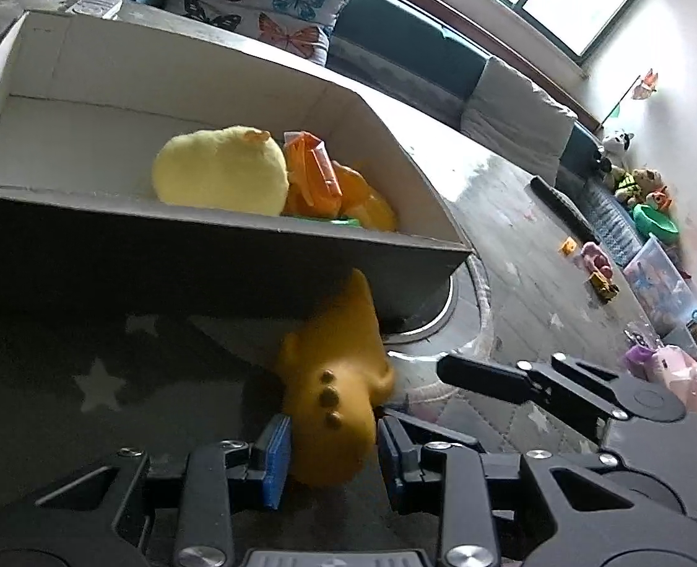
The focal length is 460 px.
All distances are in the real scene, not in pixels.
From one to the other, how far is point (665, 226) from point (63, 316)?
8.090ft

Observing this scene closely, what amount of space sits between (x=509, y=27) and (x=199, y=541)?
3017mm

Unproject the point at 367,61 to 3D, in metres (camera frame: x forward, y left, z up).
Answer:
(1.807, -0.084, 0.949)

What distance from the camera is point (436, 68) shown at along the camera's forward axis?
187.7cm

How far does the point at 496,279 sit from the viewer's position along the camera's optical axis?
1.408 feet

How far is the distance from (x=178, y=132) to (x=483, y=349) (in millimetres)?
282

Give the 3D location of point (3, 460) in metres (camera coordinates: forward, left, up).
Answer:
(0.130, 0.132, -0.065)

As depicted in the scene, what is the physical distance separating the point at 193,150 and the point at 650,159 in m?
2.717

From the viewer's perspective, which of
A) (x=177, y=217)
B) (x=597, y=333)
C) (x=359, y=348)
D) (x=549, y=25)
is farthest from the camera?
(x=549, y=25)

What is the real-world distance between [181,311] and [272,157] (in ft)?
0.334

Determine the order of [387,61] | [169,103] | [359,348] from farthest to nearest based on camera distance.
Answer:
1. [387,61]
2. [169,103]
3. [359,348]

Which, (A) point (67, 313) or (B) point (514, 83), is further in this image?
(B) point (514, 83)

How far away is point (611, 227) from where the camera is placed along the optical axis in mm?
2111

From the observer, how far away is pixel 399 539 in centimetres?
19.7

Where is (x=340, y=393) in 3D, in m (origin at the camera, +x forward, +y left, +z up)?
(0.163, 0.003, -0.040)

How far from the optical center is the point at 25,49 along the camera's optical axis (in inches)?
8.63

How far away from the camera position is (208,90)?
0.318 meters

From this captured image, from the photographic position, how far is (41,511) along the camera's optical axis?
60 millimetres

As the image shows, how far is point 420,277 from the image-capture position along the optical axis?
0.899ft

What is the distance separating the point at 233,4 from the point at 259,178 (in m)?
1.448

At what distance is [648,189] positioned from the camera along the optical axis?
2.109m

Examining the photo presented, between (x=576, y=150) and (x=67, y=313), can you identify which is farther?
(x=576, y=150)
